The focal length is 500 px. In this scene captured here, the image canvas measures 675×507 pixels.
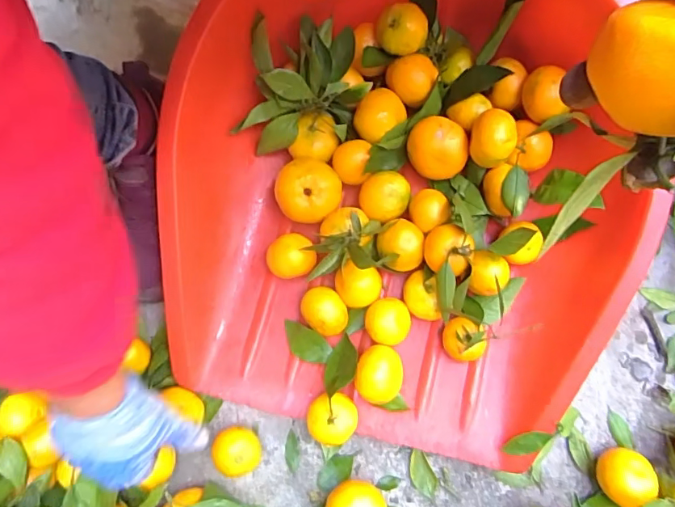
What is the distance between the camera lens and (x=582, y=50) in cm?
48.3

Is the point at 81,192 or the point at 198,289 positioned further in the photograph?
the point at 198,289

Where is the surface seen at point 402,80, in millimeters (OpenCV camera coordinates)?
(73, -189, 544)

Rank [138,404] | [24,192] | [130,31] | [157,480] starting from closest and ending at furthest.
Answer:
[24,192], [138,404], [157,480], [130,31]

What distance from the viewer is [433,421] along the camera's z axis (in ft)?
1.71

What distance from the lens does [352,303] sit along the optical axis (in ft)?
1.72

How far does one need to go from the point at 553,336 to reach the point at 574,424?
10.6cm

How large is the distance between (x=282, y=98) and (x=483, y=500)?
1.554 feet

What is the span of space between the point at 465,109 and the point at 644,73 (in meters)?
0.38

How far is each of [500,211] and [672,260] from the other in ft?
0.73

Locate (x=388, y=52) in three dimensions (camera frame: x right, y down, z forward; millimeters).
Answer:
(57, -217, 538)

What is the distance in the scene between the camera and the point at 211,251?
0.54 metres

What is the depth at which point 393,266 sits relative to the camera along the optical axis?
519 millimetres

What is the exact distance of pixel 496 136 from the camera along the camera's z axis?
49.7cm

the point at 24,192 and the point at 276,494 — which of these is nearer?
the point at 24,192

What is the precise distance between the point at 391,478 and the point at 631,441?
0.864ft

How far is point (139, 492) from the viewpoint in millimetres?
529

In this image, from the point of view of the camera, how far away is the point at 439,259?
497mm

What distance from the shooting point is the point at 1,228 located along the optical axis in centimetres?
26.7

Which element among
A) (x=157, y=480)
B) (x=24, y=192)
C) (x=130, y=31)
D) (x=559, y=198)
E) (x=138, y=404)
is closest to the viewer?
(x=24, y=192)

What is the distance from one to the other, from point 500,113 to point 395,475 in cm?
39.4

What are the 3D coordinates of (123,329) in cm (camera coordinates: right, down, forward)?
(-14.2, 5.1, 34.7)
